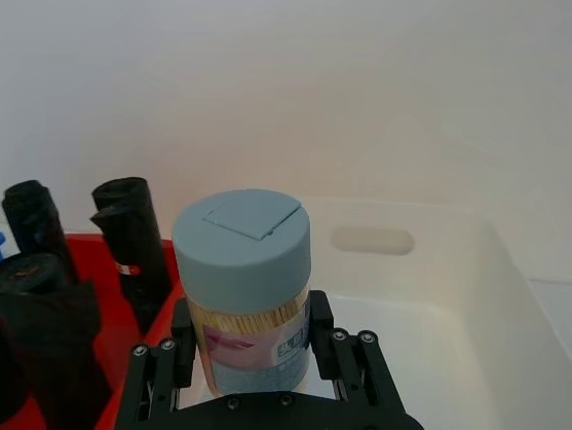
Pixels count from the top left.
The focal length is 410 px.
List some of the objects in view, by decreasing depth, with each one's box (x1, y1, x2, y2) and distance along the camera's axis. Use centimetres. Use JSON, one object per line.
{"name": "white plastic bin", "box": [304, 200, 572, 430], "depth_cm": 35.7}
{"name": "black plastic bag roll", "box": [2, 180, 77, 282], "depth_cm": 35.3}
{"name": "black plastic bag roll", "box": [91, 177, 171, 333], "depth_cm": 33.1}

